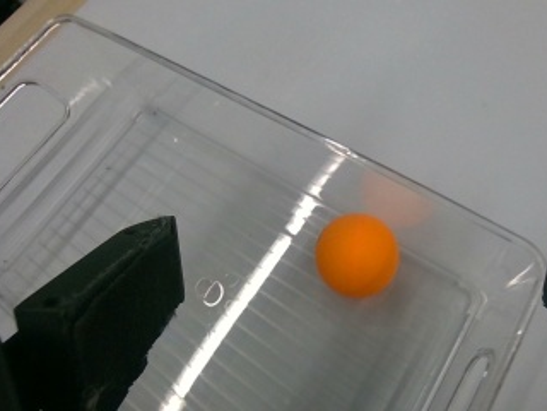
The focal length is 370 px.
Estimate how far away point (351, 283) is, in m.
0.169
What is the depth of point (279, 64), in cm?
26.8
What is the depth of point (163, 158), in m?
0.250
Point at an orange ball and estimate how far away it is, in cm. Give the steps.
Pixel: (356, 249)
Opposite edges: (358, 214), (358, 297)
Span in the image = 297 - 214 = 83 px
Actual span: about 3.8 cm
Depth = focal length * actual span / span in the image = 370 * 3.8 / 83 = 16.9 cm
